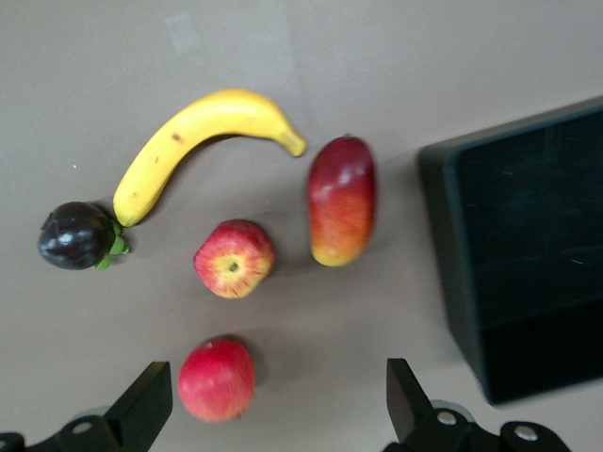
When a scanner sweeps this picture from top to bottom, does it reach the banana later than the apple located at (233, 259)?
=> no
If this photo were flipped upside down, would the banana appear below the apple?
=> yes
